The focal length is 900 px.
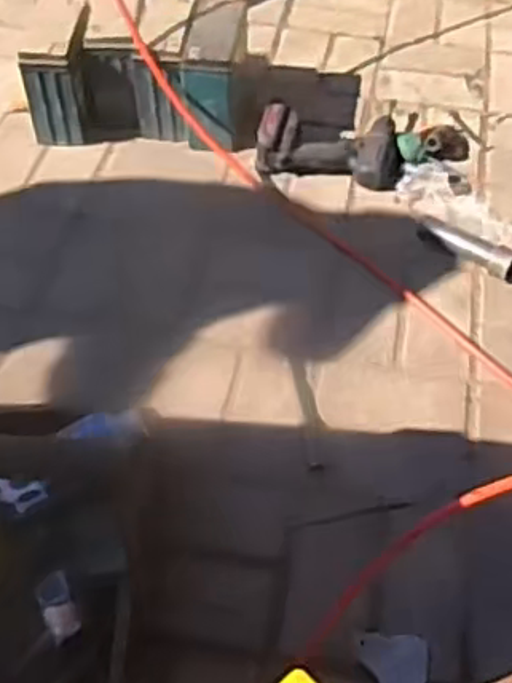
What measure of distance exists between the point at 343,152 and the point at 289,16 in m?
0.469

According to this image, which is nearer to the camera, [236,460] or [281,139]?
[236,460]

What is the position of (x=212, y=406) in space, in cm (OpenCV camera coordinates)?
(-5.1, 7.7, 109.5)

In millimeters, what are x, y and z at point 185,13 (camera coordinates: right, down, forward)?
(-107, -503, 1366)

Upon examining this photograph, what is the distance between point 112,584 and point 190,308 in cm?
43.5

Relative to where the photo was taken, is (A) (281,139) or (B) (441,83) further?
(B) (441,83)

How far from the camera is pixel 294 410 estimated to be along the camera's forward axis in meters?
1.110

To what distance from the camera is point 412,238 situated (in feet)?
4.260

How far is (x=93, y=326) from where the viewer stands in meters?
1.200

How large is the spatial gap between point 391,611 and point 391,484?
16.5 centimetres

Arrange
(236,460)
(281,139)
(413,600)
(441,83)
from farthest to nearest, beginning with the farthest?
(441,83)
(281,139)
(236,460)
(413,600)

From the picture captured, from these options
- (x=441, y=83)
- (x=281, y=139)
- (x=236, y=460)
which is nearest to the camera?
(x=236, y=460)

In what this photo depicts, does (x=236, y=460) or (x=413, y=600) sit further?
(x=236, y=460)

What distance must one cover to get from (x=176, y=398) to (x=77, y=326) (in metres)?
0.192

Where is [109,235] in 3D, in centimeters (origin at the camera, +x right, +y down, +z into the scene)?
(-20.8, -15.3, 129.4)

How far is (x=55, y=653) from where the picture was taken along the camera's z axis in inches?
33.89

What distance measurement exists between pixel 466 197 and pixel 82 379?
2.086ft

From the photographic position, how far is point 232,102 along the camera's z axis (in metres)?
1.378

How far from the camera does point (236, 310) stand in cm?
122.0

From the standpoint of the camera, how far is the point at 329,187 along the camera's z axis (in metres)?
1.364

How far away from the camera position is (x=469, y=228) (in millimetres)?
1315

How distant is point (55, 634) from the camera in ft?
2.842

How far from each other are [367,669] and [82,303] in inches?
23.44
